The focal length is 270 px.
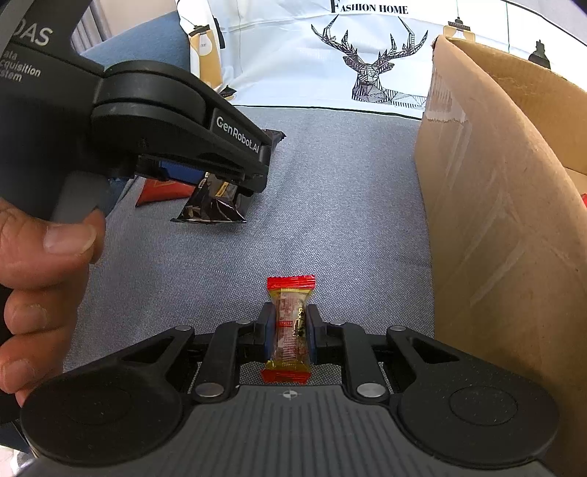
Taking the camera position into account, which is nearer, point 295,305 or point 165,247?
point 295,305

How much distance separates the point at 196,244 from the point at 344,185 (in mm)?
131

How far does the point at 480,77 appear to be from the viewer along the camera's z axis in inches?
3.60

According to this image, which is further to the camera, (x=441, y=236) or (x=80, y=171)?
(x=441, y=236)

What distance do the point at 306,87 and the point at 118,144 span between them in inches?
13.63

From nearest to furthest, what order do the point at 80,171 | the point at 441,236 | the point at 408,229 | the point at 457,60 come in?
the point at 80,171, the point at 457,60, the point at 441,236, the point at 408,229

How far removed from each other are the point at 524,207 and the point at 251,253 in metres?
0.17

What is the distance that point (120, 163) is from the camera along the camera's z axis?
0.300ft

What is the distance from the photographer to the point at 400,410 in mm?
47

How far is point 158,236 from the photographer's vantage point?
22.0cm

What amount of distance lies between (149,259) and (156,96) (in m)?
0.17

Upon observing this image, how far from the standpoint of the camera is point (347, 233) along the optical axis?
0.20 m

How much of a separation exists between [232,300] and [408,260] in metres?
0.12

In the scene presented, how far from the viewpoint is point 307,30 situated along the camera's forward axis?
0.34 m

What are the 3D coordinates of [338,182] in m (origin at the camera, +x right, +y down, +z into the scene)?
(0.043, -0.053, 0.231)

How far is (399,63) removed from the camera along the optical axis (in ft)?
1.09

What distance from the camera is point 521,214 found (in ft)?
0.23

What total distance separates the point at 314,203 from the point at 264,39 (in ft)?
1.13

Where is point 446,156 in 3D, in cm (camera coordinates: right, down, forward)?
(10.3, -5.7, 15.3)

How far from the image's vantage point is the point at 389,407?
50 millimetres

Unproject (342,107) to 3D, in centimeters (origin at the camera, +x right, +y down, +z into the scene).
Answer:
(6.7, -16.8, 30.6)

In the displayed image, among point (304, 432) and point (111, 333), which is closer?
point (304, 432)

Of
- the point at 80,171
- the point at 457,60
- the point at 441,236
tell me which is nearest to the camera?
the point at 80,171
